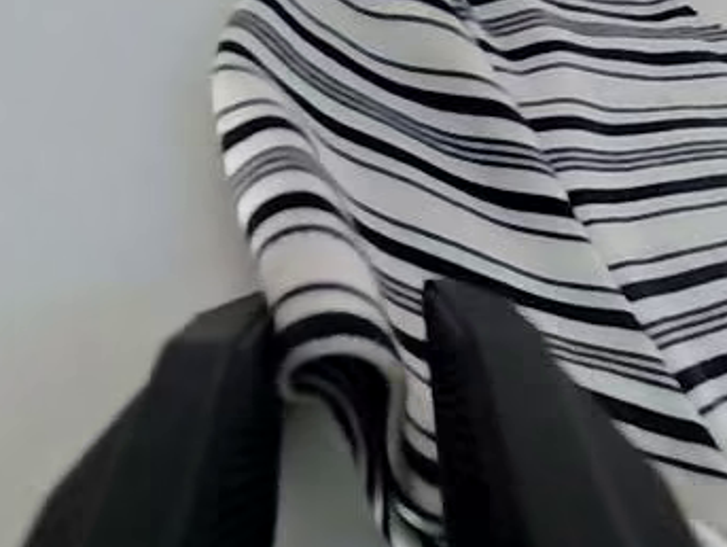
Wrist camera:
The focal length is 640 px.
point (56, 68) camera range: 12.4 cm
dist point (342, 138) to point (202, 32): 4.1 cm
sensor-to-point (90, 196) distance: 11.3 cm
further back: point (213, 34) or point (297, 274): point (213, 34)
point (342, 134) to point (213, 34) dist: 3.8 cm
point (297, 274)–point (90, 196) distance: 5.0 cm
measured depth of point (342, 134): 13.5 cm
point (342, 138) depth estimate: 13.5 cm
